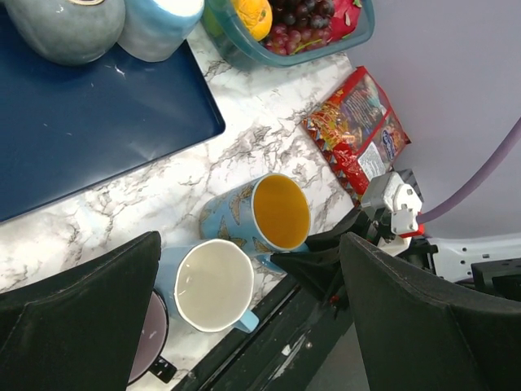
Question: If the gripper is at the image centre, which way, left or right, must it move in the image to reach the blue tray at pixel (82, 125)?
Answer: Left

Question: Splitting the photo down the middle, which half would be wrong to throw away if the part of the blue tray at pixel (82, 125) is needed, right or left?
Answer: Left

Question: Gripper's trailing side when heading for the mug at pixel (205, 277), camera view: right or left?
Answer: Right

